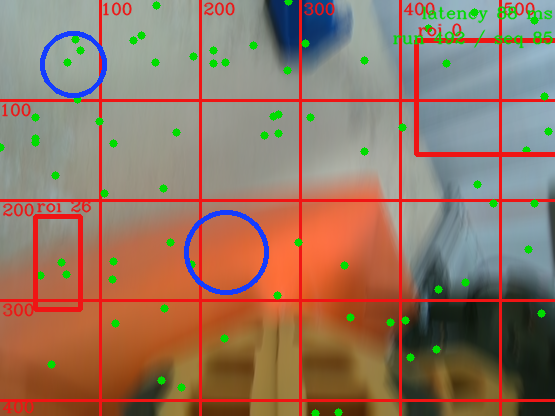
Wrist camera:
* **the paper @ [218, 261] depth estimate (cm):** 8.9
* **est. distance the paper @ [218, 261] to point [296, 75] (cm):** 34.2
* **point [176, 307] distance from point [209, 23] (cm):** 30.1
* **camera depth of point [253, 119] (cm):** 32.8
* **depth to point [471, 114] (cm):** 62.7
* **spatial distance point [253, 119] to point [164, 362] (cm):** 28.5
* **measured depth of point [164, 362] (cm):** 6.7
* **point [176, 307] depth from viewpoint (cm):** 7.8
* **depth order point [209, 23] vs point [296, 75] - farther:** point [296, 75]
